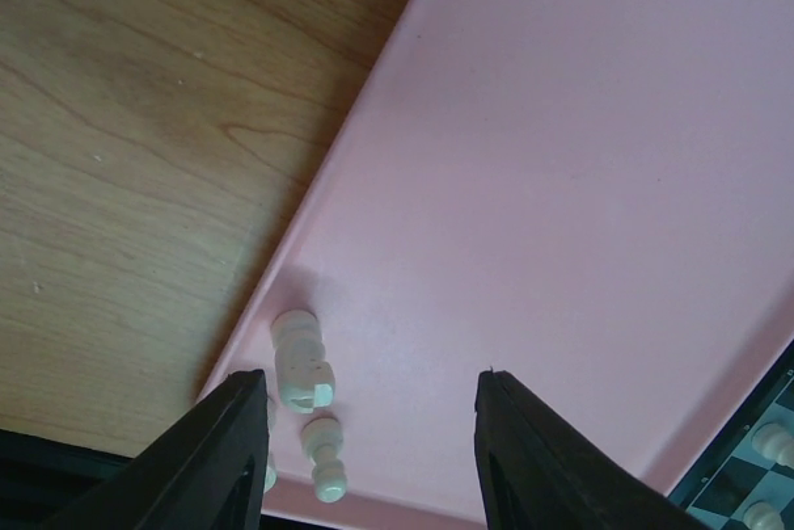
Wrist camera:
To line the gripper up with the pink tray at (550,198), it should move 2.5in to the right and 0.0in up.
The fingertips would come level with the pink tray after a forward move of 3.8in.
